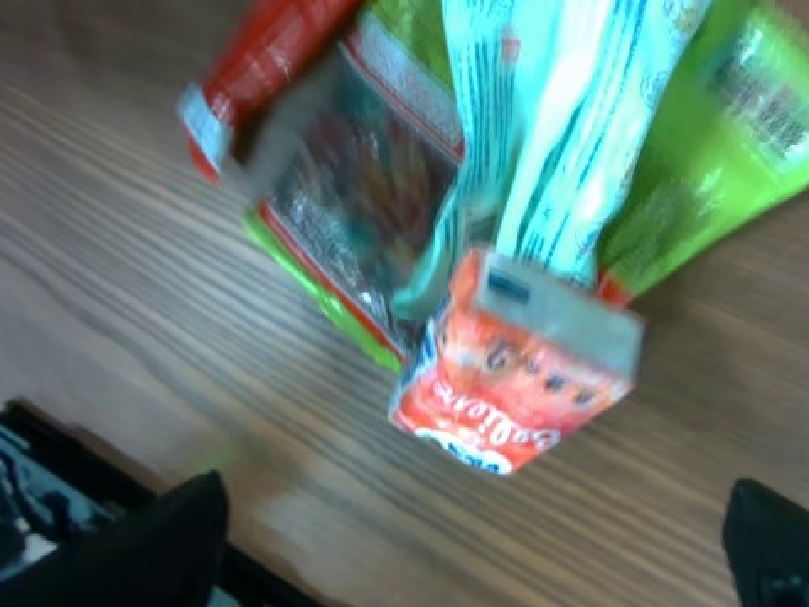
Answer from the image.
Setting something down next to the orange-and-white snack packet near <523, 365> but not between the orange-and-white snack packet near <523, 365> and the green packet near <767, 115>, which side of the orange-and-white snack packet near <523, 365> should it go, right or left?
left
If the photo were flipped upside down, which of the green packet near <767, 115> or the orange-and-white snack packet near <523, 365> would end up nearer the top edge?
the orange-and-white snack packet
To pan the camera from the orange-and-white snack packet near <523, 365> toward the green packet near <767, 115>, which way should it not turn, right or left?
left
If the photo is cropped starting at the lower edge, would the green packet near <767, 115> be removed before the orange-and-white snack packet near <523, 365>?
no
